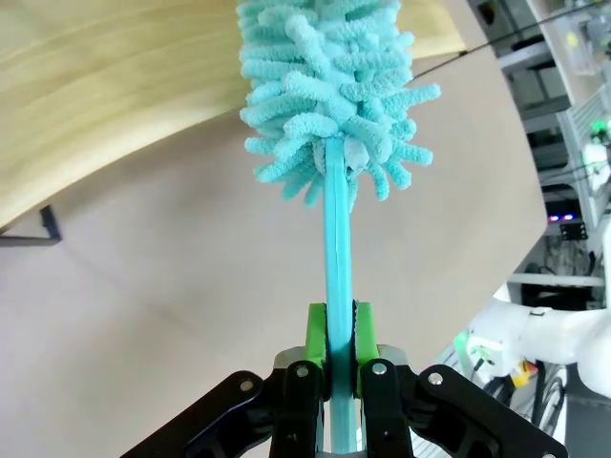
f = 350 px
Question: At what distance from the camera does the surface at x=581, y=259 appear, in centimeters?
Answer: 276.9 cm.

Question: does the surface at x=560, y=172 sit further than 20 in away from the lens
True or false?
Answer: True.

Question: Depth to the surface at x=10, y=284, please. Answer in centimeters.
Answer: 23.8 cm.

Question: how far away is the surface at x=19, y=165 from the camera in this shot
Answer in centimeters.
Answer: 12.7 cm.

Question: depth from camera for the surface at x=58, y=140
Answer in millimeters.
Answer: 137 mm.

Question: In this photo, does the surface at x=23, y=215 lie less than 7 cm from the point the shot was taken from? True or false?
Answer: False.

